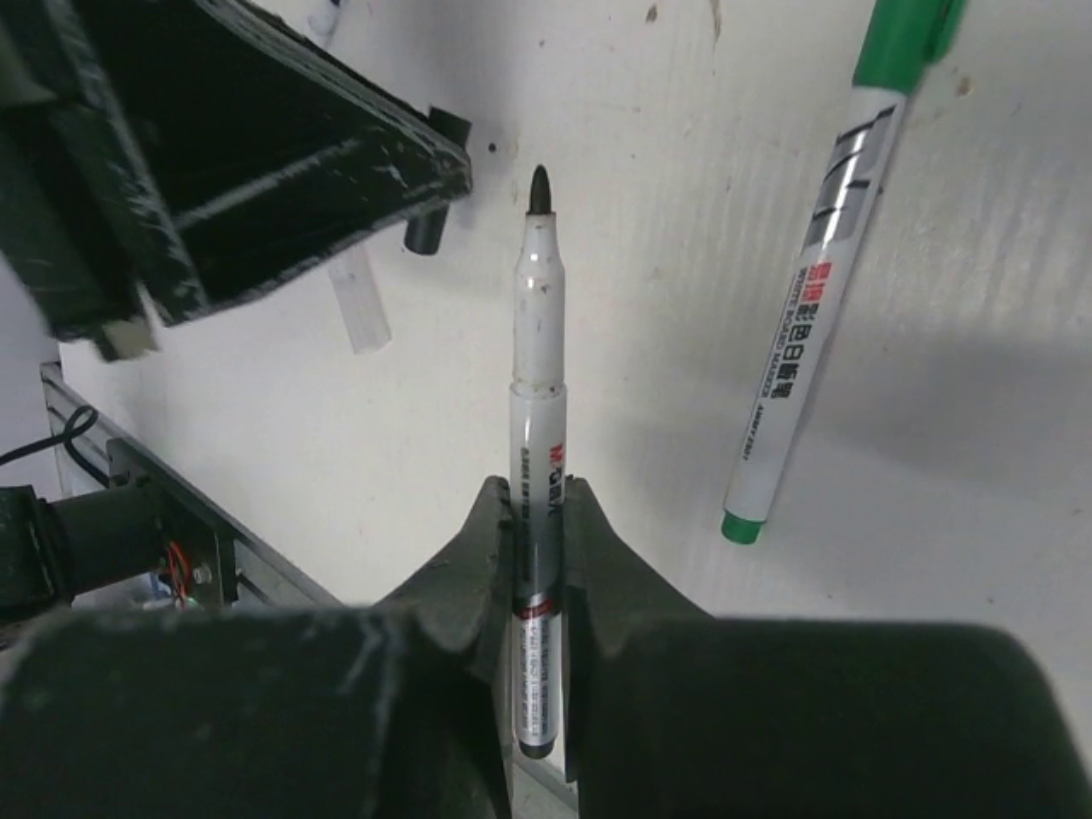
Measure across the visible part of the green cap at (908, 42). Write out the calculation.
Actual span ≈ 1.4 cm
Edge pixels: (867, 30), (944, 53)
Span in the image = sqrt((944 - 867)^2 + (53 - 30)^2) = 80 px
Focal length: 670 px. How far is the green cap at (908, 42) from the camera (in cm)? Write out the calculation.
Depth = focal length * actual span / span in the image = 670 * 1.4 / 80 = 11.7 cm
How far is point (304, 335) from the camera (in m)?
0.291
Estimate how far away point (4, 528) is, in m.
0.375
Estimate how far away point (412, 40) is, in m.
0.213
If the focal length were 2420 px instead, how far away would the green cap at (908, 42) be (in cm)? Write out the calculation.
Depth = focal length * actual span / span in the image = 2420 * 1.4 / 80 = 42.4 cm
